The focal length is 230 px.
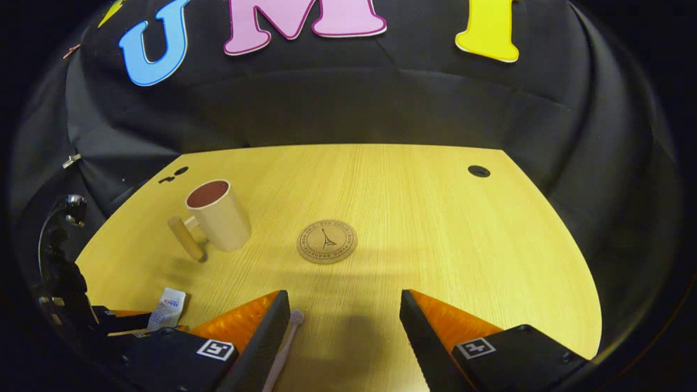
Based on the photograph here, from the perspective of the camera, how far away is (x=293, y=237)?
32.8 centimetres

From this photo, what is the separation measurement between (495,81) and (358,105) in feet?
1.148

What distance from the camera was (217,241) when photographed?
0.957 ft

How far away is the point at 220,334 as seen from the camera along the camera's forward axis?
0.257ft

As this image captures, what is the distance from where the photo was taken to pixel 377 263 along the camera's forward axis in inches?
11.12

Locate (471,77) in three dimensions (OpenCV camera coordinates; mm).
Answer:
(283, -304, 390)

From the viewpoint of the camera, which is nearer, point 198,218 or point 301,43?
point 198,218

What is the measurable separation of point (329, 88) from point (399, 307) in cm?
49.7

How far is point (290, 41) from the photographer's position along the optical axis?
0.370 m

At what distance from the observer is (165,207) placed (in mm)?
395

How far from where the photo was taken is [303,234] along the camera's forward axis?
33.3cm

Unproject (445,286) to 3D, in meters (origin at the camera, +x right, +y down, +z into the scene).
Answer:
(0.122, 0.127, 0.243)

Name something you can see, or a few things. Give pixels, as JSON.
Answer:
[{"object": "toothbrush", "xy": [278, 364]}]

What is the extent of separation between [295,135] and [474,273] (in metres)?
0.541

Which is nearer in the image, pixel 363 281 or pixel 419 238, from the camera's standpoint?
pixel 363 281

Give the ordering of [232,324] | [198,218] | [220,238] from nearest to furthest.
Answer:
[232,324], [198,218], [220,238]

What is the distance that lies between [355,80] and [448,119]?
0.803ft

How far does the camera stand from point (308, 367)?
6.53 inches
